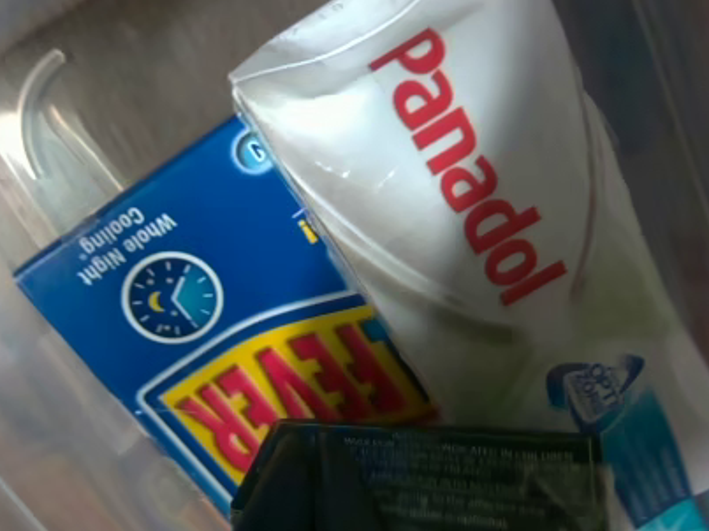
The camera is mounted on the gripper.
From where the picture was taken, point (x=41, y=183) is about 13.4 centimeters away.
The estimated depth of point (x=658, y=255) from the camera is 17.7 centimeters.
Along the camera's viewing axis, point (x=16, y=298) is 14.0 centimeters out.
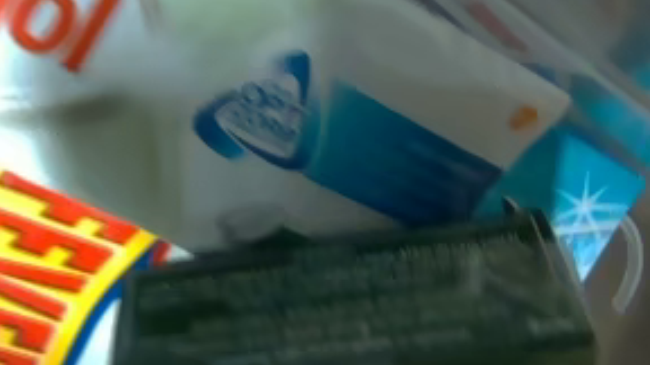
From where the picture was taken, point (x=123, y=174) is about 9.8 centimeters away.
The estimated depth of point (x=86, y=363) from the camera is 13.9 centimeters.
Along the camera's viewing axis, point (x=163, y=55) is 9.1 centimeters out.
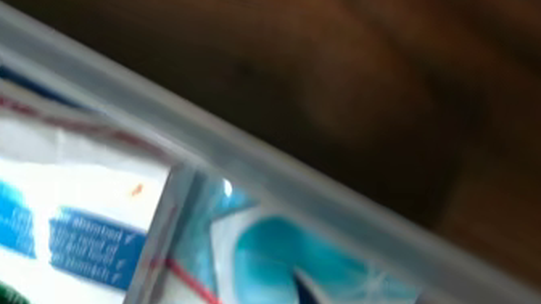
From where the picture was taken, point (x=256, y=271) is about 13.0 centimeters away.
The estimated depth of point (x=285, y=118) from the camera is 15.6 centimeters.
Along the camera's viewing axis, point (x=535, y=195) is 15.2 centimeters out.
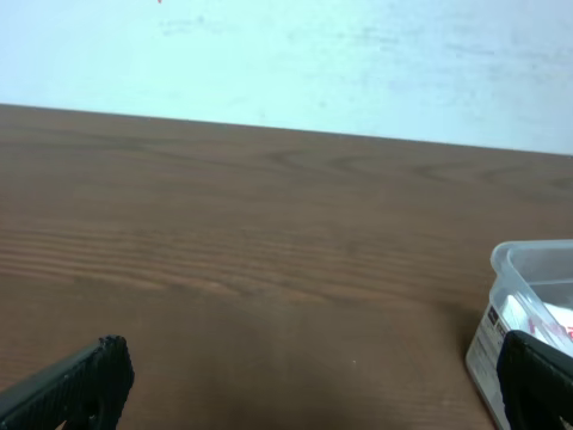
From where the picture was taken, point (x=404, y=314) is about 31.4 centimeters away.
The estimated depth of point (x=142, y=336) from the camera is 28.5 centimeters.
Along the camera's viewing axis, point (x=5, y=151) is 50.0 centimeters out.
